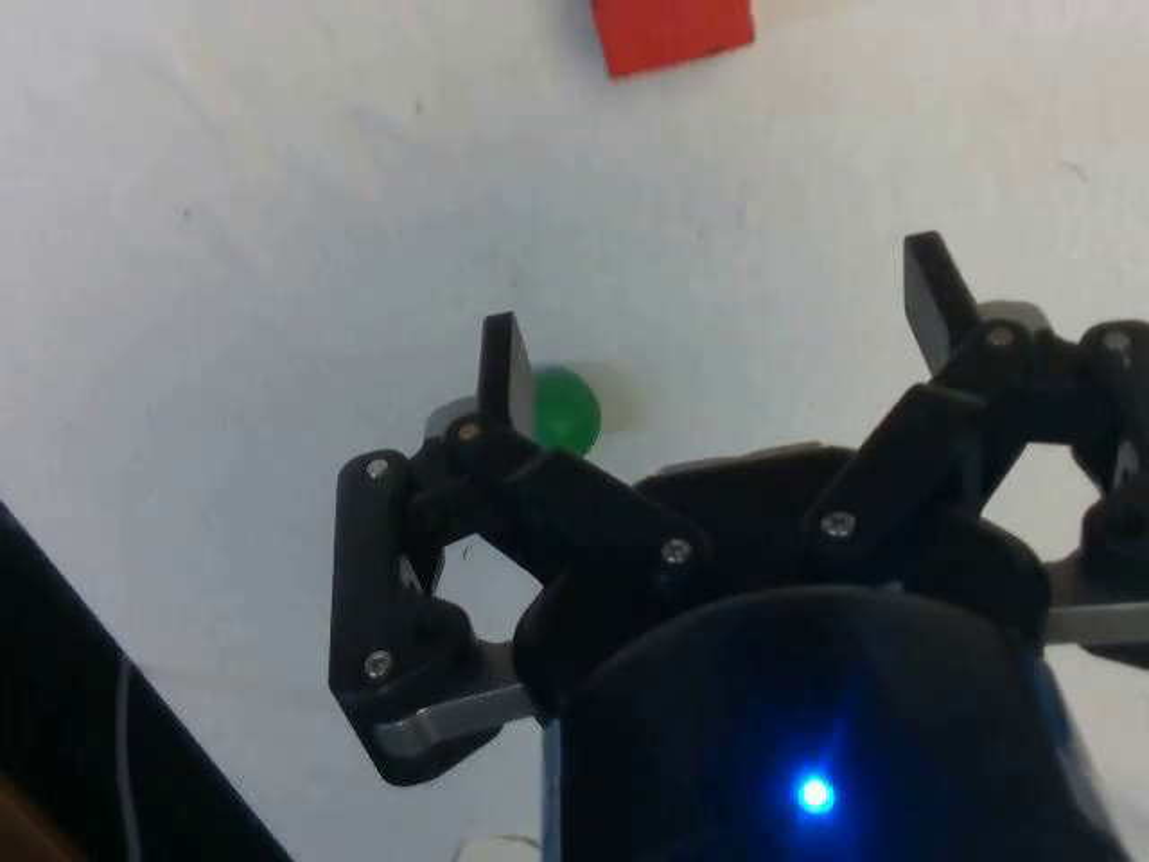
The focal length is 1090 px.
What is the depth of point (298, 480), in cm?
55.6
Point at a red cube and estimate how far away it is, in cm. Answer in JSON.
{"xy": [649, 35], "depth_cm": 35.4}
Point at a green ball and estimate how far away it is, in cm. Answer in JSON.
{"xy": [568, 413], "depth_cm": 47.9}
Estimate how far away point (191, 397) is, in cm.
52.3
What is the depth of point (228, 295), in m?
0.485
